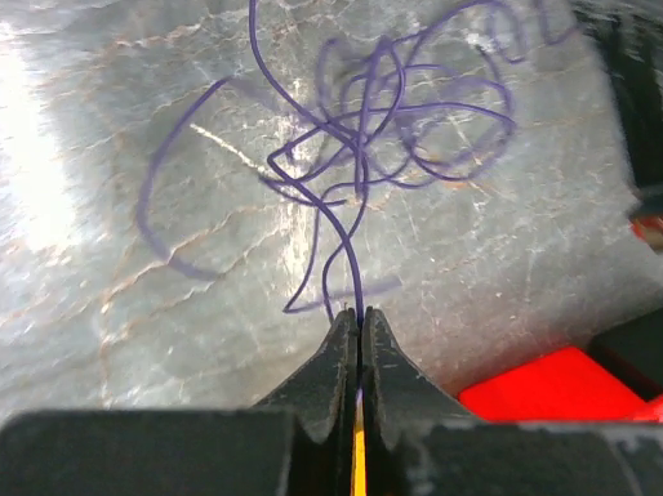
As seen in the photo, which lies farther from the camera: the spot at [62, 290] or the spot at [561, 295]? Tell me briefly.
Farther: the spot at [561, 295]
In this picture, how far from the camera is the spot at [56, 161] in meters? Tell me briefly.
Roughly 0.190 meters.
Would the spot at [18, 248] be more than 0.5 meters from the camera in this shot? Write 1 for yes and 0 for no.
0
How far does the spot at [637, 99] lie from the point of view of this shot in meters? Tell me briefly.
Around 0.170 meters.
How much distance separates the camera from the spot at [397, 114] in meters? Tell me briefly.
About 0.231 meters from the camera.
